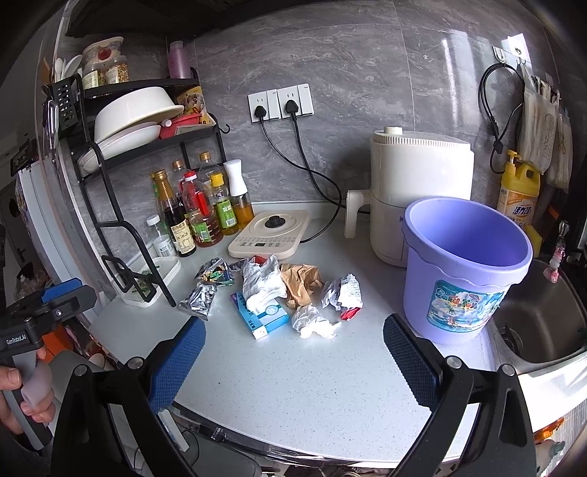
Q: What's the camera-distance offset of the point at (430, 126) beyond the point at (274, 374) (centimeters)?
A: 14.8 centimeters
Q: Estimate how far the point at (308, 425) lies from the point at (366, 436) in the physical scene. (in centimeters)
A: 7.2 centimeters
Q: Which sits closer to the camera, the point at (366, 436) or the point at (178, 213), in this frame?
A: the point at (366, 436)
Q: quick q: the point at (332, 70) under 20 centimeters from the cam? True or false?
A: false
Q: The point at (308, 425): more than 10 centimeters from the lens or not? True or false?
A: true
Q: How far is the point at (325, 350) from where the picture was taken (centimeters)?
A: 30.7 centimeters
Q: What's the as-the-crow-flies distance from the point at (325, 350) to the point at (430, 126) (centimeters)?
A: 56.7 centimeters
